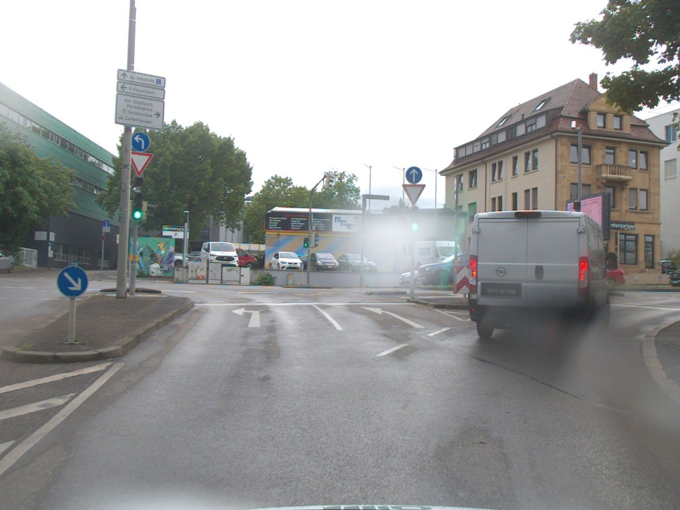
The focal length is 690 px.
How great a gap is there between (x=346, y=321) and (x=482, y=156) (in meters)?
54.5

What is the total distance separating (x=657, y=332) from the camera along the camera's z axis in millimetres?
12624

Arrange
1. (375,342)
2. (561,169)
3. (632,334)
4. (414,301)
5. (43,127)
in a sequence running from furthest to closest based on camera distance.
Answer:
(43,127)
(561,169)
(414,301)
(632,334)
(375,342)

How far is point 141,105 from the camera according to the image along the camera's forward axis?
18.4 meters

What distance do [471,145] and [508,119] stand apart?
434cm

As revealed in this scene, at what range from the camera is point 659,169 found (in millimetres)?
57936

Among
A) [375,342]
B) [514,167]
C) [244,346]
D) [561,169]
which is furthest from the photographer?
[514,167]

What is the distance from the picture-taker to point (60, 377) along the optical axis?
25.4 ft

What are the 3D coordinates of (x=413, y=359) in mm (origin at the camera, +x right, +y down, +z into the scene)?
(1017, 1387, 9523)

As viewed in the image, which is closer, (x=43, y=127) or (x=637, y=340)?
(x=637, y=340)

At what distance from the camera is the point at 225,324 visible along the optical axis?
13.2 metres

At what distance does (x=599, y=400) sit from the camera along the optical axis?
23.7 feet

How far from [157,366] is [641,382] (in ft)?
19.1

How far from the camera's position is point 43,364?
27.4ft

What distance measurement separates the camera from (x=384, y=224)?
6437cm

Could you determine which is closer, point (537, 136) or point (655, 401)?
point (655, 401)

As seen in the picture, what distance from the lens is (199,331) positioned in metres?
12.1

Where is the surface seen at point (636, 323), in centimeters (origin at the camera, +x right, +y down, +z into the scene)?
(664, 146, 1538)

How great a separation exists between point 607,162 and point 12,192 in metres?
50.9

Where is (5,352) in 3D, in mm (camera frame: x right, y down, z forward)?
(-4279, 1189, 8801)

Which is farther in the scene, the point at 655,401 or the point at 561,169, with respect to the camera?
the point at 561,169

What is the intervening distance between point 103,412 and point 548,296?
7472mm

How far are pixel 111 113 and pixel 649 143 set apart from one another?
2007 inches
